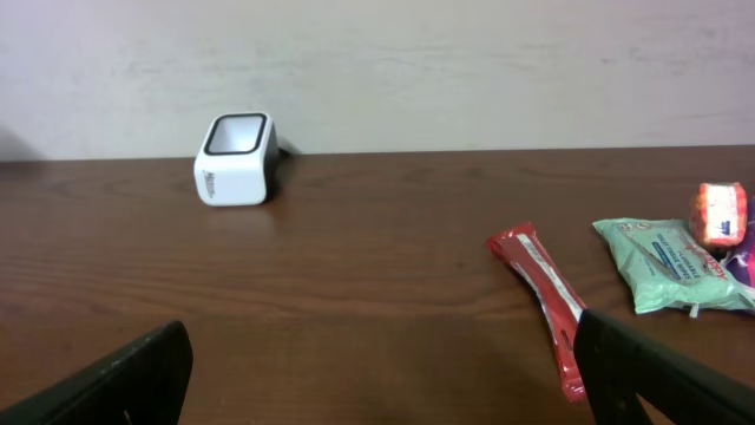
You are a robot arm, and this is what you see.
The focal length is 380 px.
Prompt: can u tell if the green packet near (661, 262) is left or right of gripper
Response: Right

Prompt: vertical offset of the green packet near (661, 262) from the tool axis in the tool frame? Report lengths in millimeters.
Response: Down: 110 millimeters

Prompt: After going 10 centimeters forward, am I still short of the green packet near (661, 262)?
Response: Yes

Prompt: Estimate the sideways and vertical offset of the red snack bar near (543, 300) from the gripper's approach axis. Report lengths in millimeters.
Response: Right: 133 millimeters / down: 119 millimeters

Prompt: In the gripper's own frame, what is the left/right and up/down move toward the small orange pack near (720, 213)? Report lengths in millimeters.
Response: Right: 298 millimeters / down: 67 millimeters

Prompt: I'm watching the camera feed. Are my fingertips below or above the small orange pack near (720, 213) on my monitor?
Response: Below

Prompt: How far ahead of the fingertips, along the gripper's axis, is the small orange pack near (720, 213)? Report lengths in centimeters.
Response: 22.8 centimeters

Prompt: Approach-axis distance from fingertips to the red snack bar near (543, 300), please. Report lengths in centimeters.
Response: 17.5 centimeters

